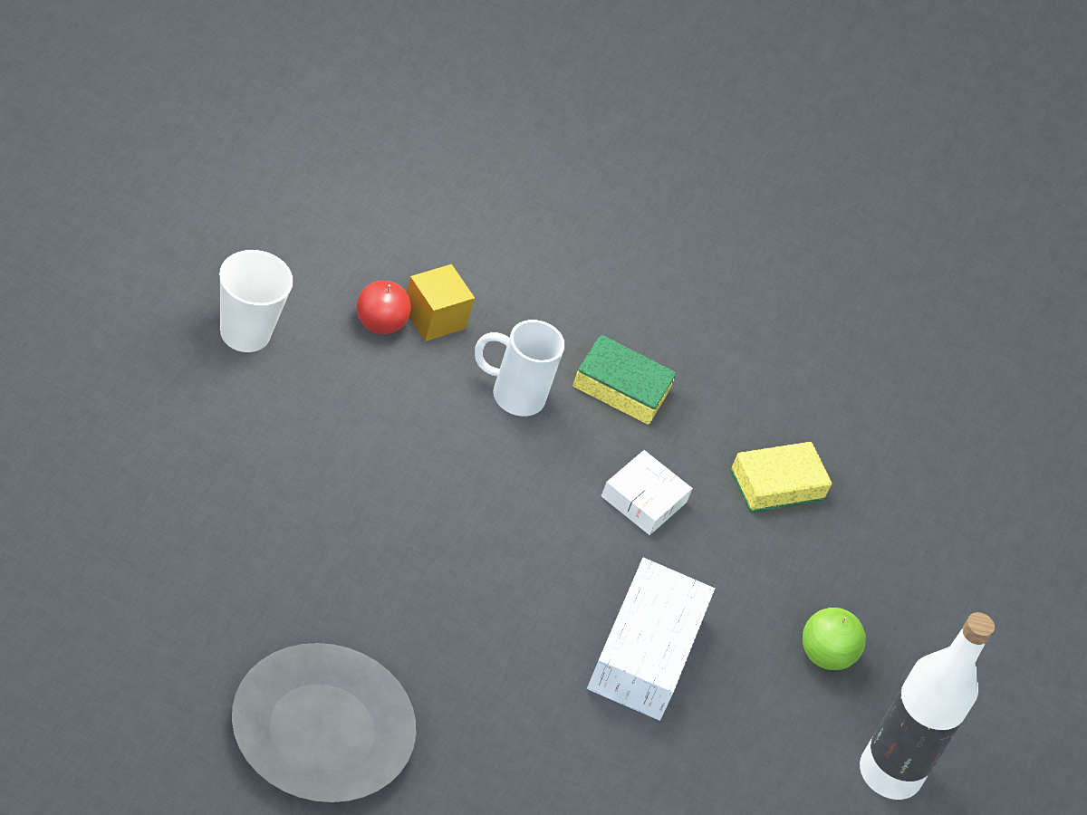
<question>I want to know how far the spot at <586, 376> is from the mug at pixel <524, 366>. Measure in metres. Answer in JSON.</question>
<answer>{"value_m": 0.12}</answer>
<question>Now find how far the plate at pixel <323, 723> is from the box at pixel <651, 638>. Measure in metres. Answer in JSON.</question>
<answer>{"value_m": 0.39}</answer>
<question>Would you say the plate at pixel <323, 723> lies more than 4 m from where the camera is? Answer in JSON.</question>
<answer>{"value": false}</answer>
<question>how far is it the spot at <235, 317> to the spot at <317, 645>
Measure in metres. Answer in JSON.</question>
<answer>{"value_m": 0.45}</answer>
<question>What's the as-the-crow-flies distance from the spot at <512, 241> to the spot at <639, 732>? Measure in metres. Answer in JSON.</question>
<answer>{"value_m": 0.75}</answer>
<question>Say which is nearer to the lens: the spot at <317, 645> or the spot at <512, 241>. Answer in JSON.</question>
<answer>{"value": "spot at <317, 645>"}</answer>
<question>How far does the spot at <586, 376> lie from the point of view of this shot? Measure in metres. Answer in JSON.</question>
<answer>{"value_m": 3.21}</answer>
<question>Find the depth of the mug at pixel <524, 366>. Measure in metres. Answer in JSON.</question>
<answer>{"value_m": 3.12}</answer>
